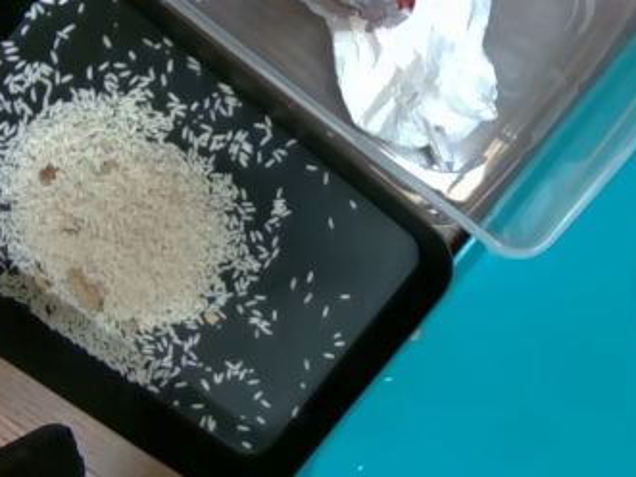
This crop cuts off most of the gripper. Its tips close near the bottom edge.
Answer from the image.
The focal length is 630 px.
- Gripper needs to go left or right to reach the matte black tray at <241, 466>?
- Left.
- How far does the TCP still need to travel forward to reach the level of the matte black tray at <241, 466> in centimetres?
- Roughly 20.3 centimetres.
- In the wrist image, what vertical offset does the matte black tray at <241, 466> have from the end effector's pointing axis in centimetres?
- Nudge it 21.2 centimetres down.
